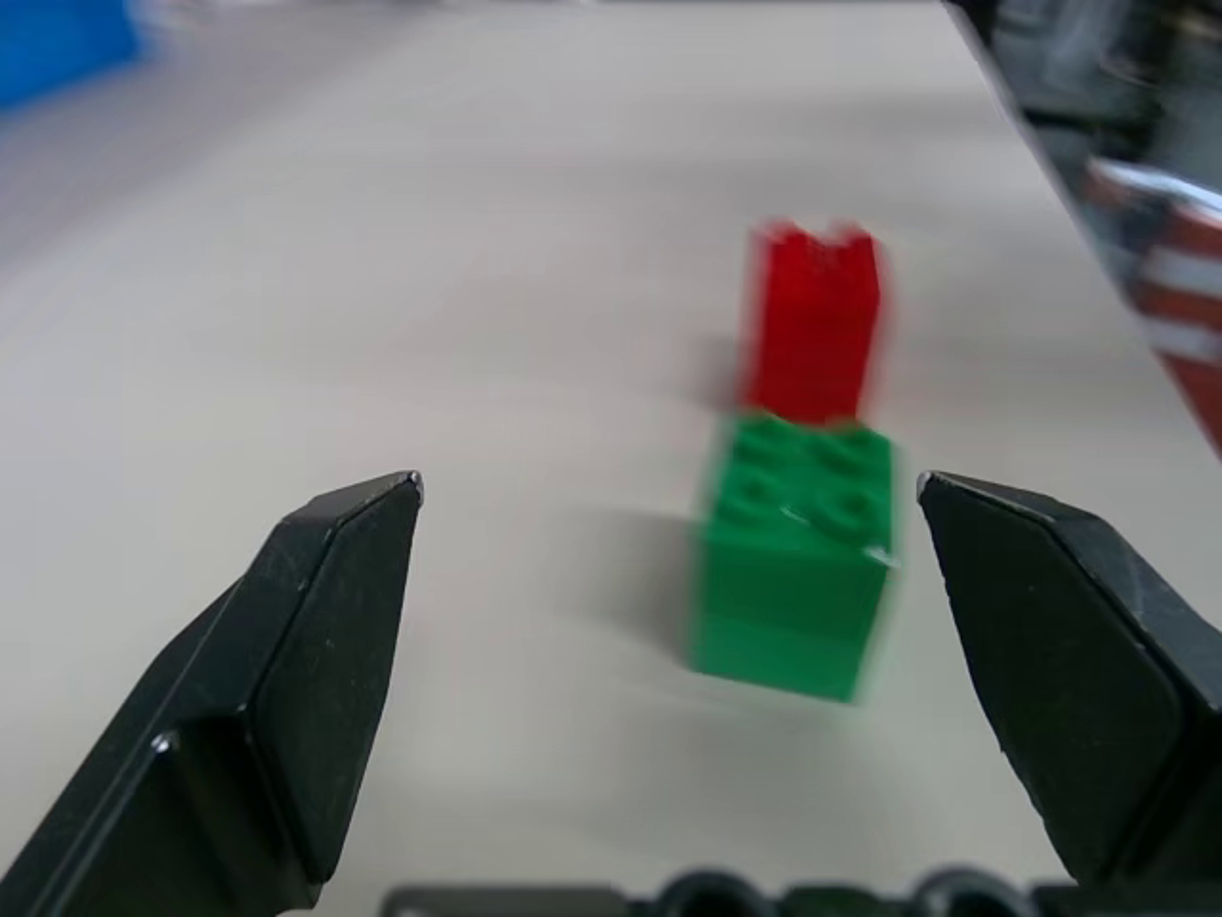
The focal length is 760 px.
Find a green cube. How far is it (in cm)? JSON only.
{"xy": [795, 535], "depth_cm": 11.4}
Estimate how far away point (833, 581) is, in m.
0.11
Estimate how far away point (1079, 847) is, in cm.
7.0
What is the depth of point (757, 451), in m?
0.13
